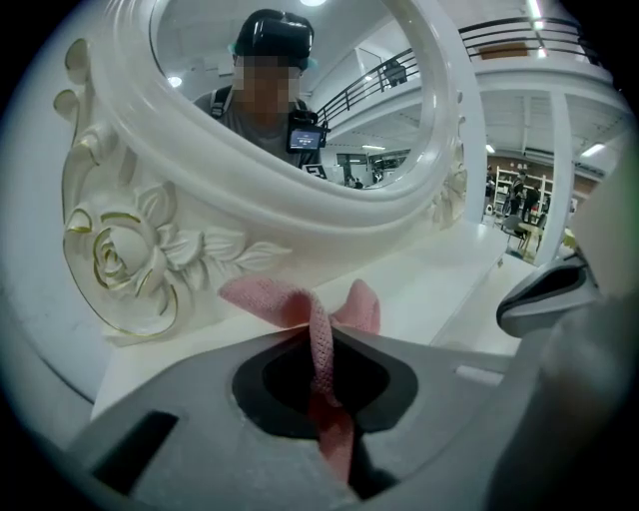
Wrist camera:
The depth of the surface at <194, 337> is 4 in.
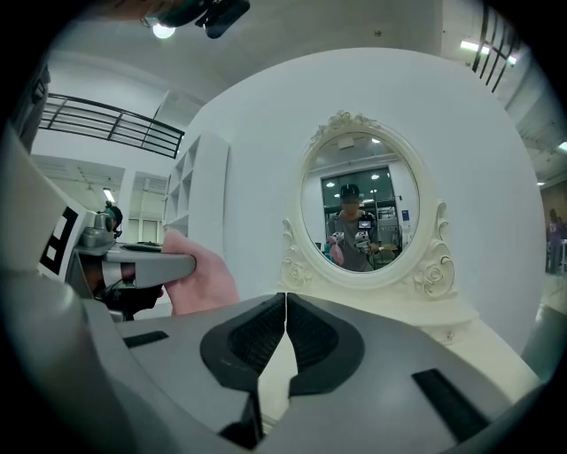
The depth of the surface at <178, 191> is 44 in.
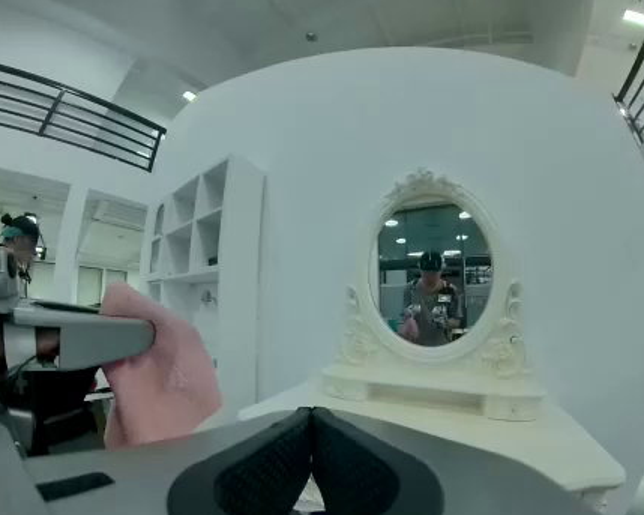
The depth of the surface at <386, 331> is 32 in.
